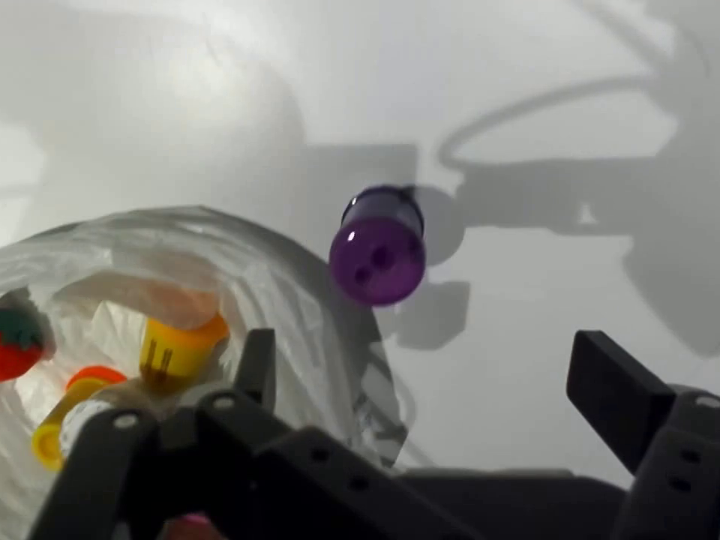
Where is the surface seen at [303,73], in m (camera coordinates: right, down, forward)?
(-0.029, -0.100, 0.280)

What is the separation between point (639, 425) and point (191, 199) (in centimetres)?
25.5

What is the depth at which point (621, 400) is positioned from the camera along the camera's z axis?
5.41 inches

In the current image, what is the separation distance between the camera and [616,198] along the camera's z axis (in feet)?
0.96

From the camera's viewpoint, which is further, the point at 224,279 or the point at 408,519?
the point at 224,279

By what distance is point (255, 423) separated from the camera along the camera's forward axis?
107mm

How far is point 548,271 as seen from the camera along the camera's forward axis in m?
0.31

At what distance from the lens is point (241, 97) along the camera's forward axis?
28.7cm

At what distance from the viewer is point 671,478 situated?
9.0 cm

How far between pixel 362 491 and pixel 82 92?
0.957 ft

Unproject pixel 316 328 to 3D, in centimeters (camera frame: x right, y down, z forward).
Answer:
(-2.4, 3.3, 30.5)

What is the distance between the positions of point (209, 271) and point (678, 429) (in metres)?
0.25

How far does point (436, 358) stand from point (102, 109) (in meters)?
0.24

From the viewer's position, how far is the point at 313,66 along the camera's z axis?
278 millimetres

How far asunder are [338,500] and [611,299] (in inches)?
10.73

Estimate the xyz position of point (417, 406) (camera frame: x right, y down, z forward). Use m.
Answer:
(0.036, 0.087, 0.354)

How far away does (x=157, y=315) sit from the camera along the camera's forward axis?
0.910 feet

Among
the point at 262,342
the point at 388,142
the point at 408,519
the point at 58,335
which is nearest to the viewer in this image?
the point at 408,519

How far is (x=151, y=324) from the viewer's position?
0.974 feet

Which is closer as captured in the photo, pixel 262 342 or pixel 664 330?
pixel 262 342

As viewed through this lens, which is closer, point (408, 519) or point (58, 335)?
point (408, 519)

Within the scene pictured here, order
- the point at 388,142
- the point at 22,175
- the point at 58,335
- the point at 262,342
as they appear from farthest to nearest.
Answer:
the point at 58,335 > the point at 22,175 > the point at 388,142 > the point at 262,342

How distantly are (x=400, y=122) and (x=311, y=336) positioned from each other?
124mm
